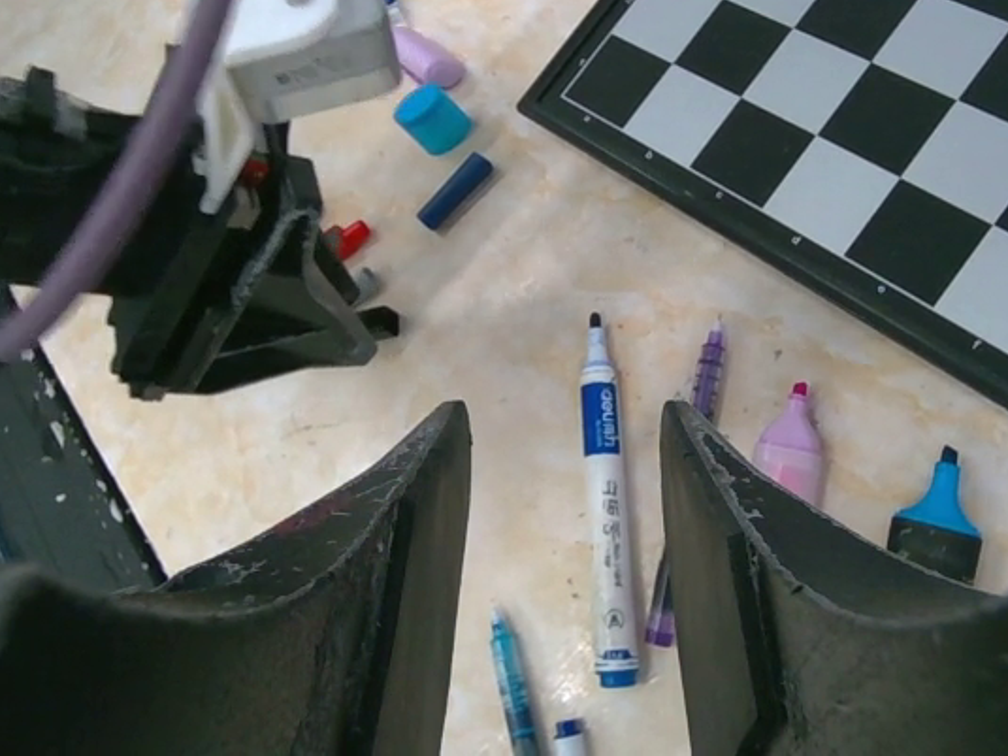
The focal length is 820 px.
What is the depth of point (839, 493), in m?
0.28
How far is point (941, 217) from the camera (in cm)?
28.2
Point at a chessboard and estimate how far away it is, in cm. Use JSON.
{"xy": [990, 76], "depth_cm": 29.2}
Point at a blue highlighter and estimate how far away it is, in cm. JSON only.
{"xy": [935, 538], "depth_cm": 25.7}
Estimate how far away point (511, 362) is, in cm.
34.7
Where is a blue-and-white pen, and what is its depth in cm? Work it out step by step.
Location: (601, 396)
Endpoints: (597, 313), (618, 686)
Apparent size = sqrt((618 - 597)^2 + (686 - 313)^2) = 374 px
Real size ≈ 13.8 cm
Depth = focal length * real size / apparent size = 820 * 13.8 / 374 = 30.3 cm
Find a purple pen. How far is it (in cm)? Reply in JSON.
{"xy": [713, 355], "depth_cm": 31.0}
